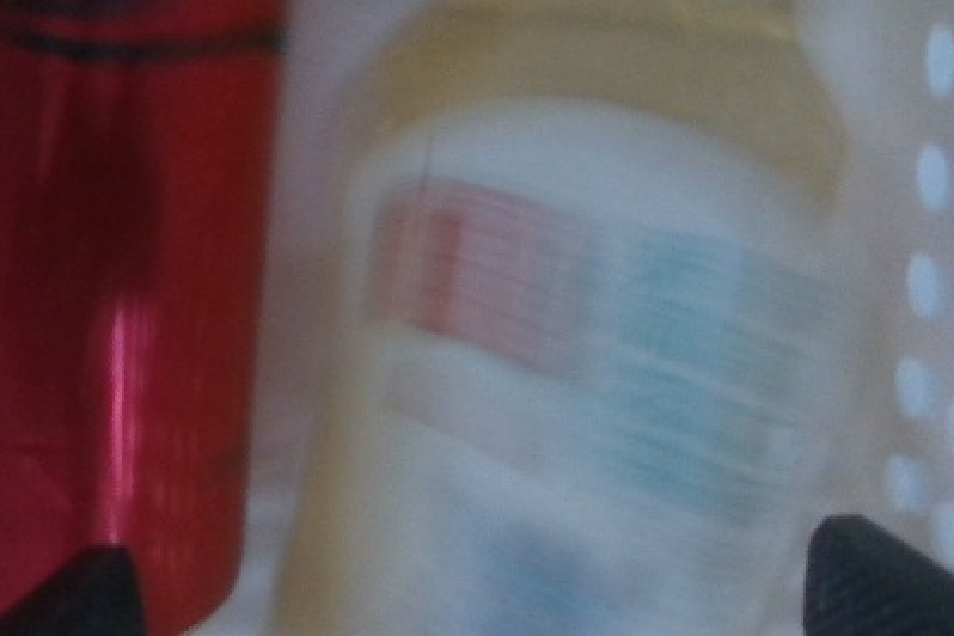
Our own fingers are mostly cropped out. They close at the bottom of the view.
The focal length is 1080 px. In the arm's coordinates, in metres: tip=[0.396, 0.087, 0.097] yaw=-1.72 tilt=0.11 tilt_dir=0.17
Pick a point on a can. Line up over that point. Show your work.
Can: pixel (44, 268)
Spot straight below the gripper: (486, 416)
Gap right in the picture ≈ -0.063 m
Gap up in the picture ≈ 0.032 m
Picture right, in the arm's axes = (cos(yaw), sin(yaw)) = (cos(-1.72), sin(-1.72)) = (-0.149, -0.989)
Picture up, in the arm's axes = (-sin(yaw), cos(yaw)) = (0.989, -0.149)
Move = gap right × picture right + gap up × picture up = -0.063 × (-0.149, -0.989) + 0.032 × (0.989, -0.149) = (0.041, 0.058) m
New position = tip + move = (0.396, 0.087) + (0.041, 0.058) = (0.437, 0.145) m
Length of the move = √(0.041² + 0.058²) = 0.071 m
Lined up to begin with (within 0.02 m)? 0.071 ≥ 0.02, so no
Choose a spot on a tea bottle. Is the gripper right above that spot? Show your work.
Tea bottle: pixel (567, 386)
Spot straight below the gripper: (486, 416)
Gap right in the picture ≈ 0.014 m
Gap up in the picture ≈ 0.006 m
Picture right, in the arm's axes = (cos(yaw), sin(yaw)) = (cos(-1.72), sin(-1.72)) = (-0.149, -0.989)
Picture up, in the arm's axes = (-sin(yaw), cos(yaw)) = (0.989, -0.149)
Move = gap right × picture right + gap up × picture up = 0.014 × (-0.149, -0.989) + 0.006 × (0.989, -0.149) = (0.004, -0.015) m
New position = tip + move = (0.396, 0.087) + (0.004, -0.015) = (0.400, 0.072) m
Length of the move = √(0.004² + (-0.015)²) = 0.016 m
Lined up (within 0.02 m)? 0.016 < 0.02, so yes
